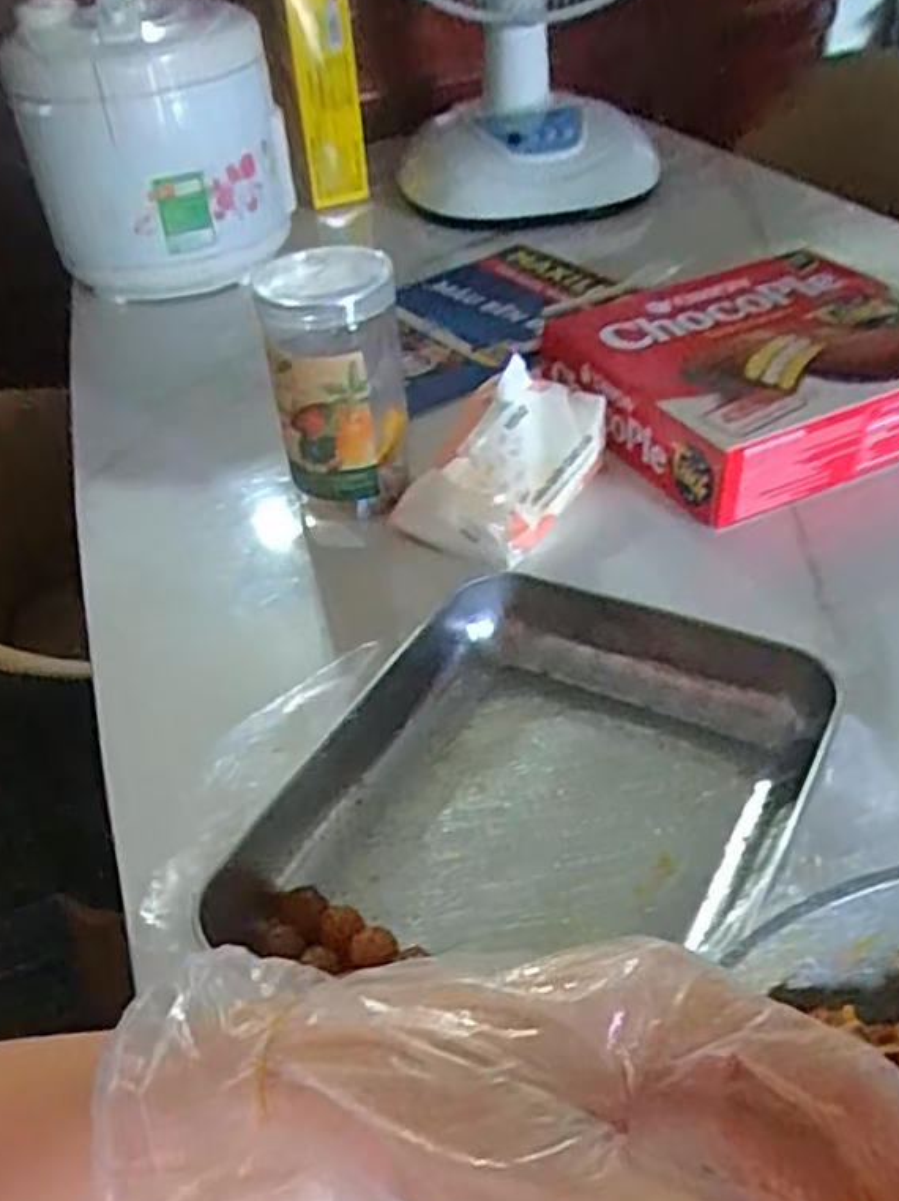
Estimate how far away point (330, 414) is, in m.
0.590
